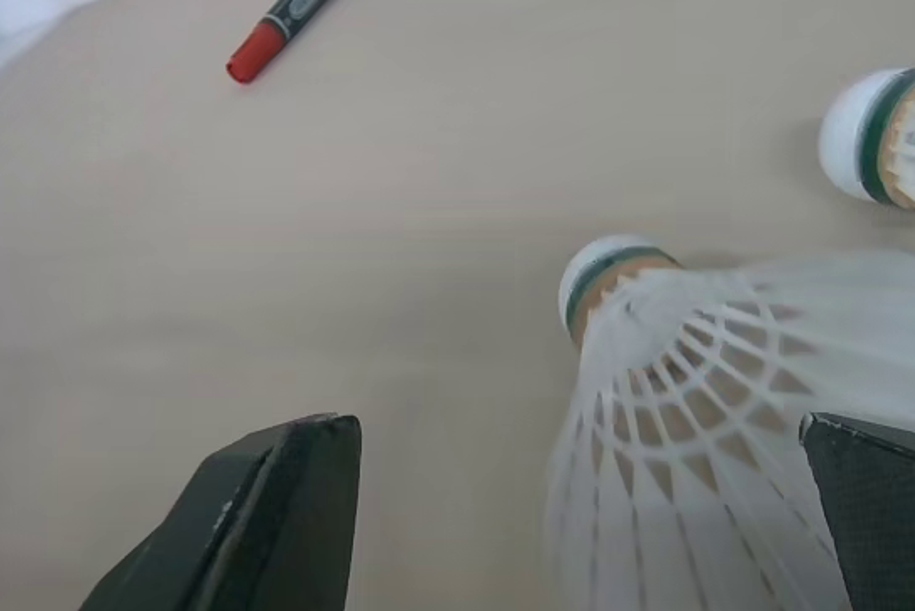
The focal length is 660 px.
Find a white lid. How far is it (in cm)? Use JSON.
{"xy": [845, 122], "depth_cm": 14.9}
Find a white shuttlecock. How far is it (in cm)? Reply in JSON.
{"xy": [688, 542], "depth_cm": 11.1}
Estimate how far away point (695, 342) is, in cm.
13.5
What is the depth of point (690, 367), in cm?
13.3
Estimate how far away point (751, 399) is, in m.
0.125
